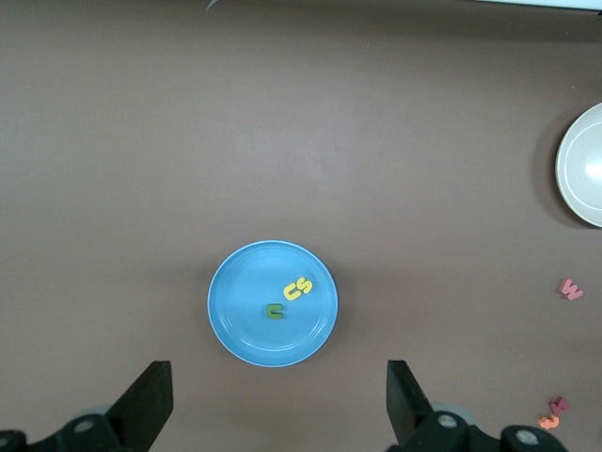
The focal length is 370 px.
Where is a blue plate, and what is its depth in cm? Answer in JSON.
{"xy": [273, 301], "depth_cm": 57.4}
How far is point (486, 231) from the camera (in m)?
0.577
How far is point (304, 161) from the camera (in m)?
0.560
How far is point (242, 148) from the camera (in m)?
0.556
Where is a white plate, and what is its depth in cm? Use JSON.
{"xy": [579, 151], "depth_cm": 56.1}
